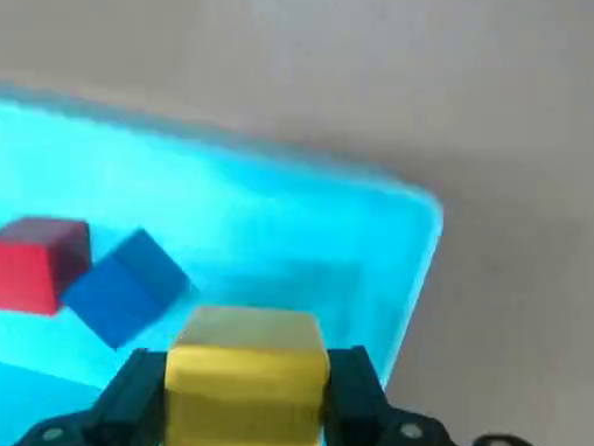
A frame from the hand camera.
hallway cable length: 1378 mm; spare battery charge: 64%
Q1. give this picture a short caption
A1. a gripper holds a block above a bright tray with two more blocks in it.

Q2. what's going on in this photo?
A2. a black gripper is holding a yellow block over a light-blue tray, with a red block and a blue block sitting in it.

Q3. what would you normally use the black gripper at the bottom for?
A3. grabbing and holding things

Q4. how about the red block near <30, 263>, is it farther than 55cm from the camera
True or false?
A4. false

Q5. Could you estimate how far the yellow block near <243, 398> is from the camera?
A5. 12.3cm

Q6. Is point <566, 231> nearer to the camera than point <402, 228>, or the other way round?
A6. point <402, 228>

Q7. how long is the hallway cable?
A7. 1378 mm

